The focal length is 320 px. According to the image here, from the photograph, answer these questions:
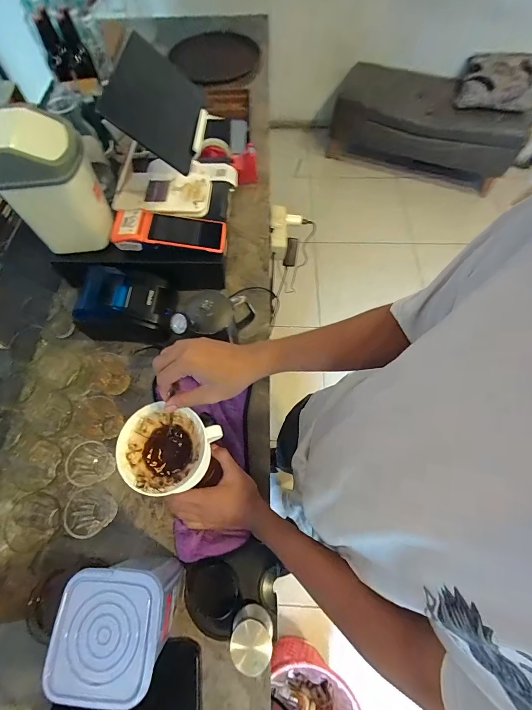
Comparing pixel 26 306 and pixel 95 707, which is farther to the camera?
pixel 26 306

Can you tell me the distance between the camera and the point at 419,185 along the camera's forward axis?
2.374 metres

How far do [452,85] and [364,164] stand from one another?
60.4cm

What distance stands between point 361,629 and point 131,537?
1.209ft

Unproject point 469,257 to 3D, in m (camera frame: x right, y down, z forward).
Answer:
(0.188, -0.091, 0.303)

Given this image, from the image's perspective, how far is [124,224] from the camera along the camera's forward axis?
58.7 cm

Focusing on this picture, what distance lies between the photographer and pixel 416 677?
0.319 m

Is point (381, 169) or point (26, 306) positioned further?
point (381, 169)

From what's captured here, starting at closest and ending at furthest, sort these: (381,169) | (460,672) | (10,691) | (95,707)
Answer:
(460,672) → (95,707) → (10,691) → (381,169)

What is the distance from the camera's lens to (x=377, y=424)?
29.6 cm

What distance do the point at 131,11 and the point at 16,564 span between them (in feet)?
5.303

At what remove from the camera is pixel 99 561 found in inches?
19.66

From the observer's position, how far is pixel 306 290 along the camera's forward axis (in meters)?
2.189

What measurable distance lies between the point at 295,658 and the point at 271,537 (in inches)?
31.55

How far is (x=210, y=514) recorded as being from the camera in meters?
0.498

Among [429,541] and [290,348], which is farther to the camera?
[290,348]

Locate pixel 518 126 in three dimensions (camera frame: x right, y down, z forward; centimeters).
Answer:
(155.6, -142.2, 202.0)

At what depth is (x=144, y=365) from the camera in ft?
2.131

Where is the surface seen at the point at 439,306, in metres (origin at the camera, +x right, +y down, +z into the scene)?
(0.171, -0.049, 0.326)

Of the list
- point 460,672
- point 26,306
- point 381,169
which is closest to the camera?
point 460,672

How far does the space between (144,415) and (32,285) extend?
0.527 m

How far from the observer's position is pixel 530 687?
182 millimetres

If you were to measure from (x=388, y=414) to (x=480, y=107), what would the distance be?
238.3 cm
